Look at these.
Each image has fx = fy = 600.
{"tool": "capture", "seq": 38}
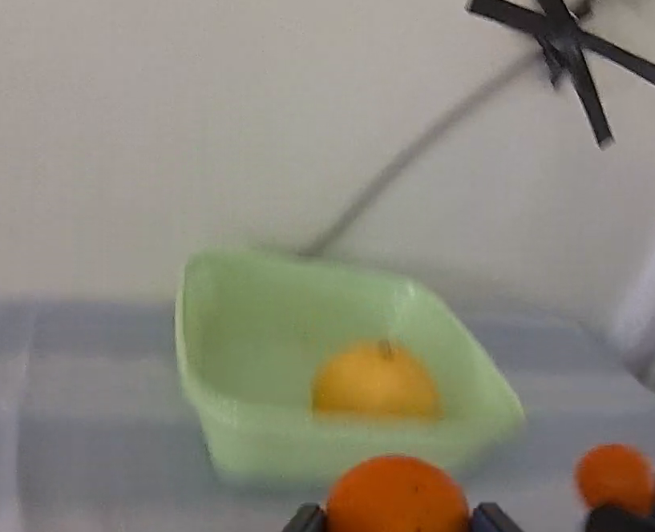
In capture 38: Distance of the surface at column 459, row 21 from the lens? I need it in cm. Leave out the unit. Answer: 38
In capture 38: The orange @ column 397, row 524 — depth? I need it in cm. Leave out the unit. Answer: 13
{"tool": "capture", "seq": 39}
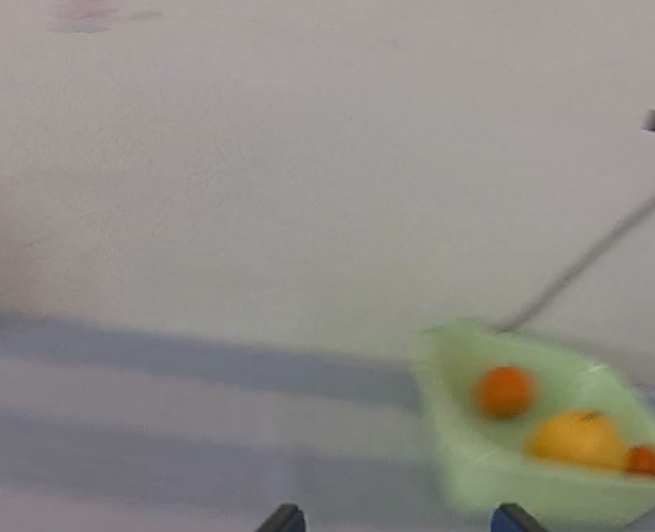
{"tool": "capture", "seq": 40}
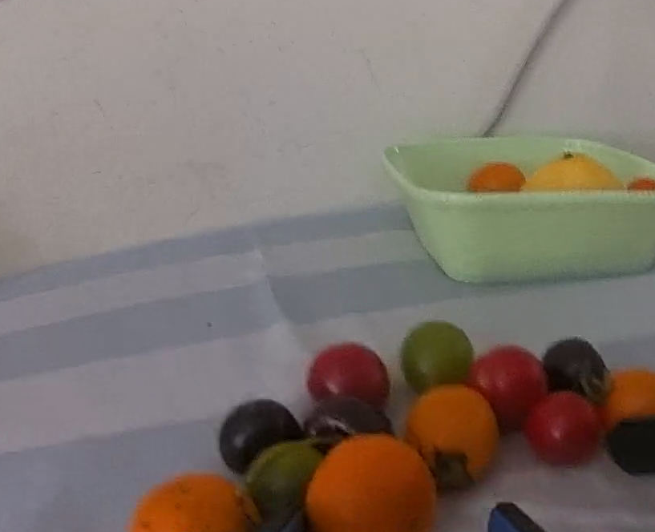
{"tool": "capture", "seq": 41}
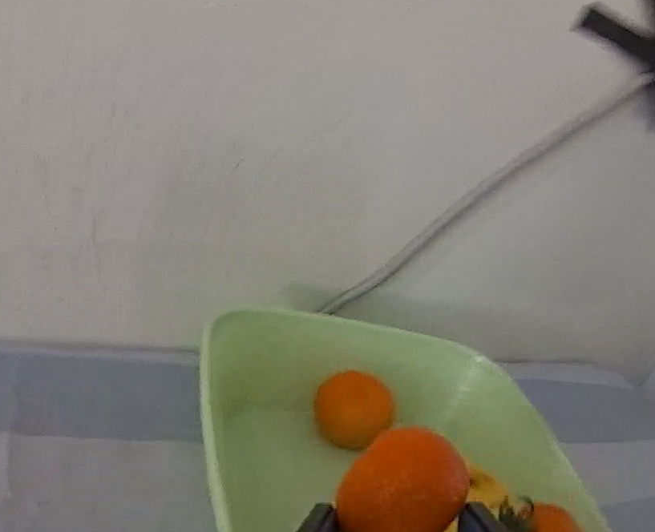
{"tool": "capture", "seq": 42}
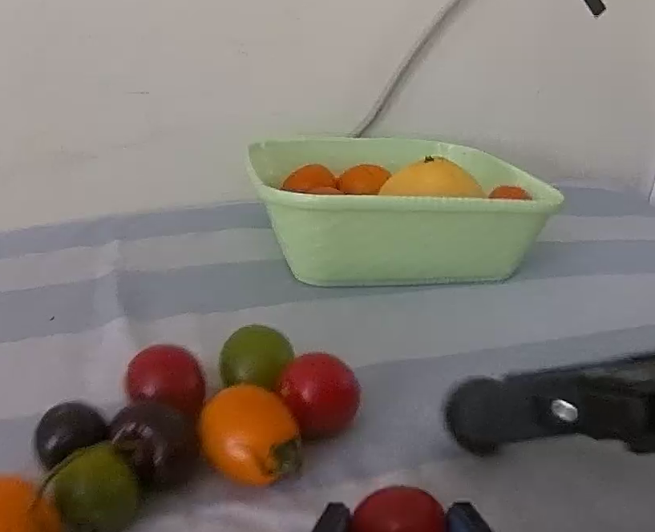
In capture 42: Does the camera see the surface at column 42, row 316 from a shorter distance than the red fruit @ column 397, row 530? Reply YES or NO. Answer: NO
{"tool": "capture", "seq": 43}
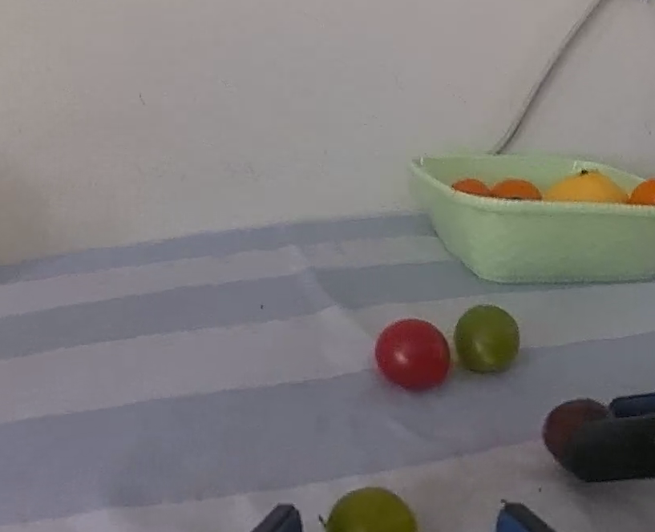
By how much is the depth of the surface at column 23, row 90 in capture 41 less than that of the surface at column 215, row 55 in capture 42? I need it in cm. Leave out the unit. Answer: 19
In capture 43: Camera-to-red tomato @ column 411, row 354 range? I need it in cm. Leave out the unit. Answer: 23
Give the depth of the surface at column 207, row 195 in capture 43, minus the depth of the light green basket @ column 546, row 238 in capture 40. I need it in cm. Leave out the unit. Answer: 16
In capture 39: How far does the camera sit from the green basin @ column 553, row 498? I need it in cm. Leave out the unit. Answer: 30
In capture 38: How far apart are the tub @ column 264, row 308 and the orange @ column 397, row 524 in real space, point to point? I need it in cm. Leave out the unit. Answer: 27
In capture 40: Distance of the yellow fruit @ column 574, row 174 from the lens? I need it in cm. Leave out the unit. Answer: 31
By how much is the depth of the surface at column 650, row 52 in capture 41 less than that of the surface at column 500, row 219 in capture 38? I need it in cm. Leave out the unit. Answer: 18
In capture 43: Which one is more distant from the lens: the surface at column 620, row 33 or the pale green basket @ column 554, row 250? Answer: surface at column 620, row 33
